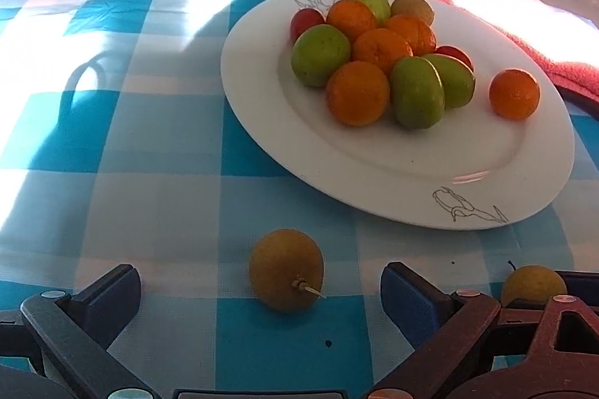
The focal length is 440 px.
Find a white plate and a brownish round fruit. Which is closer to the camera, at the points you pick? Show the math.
White plate: at (480, 170), depth ≈ 20.0 cm
Brownish round fruit: at (285, 258), depth ≈ 14.9 cm
Comparison: 14.9 < 20.0
Answer: brownish round fruit
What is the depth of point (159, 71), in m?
0.24
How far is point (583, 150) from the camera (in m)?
0.23
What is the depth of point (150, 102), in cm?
22.6
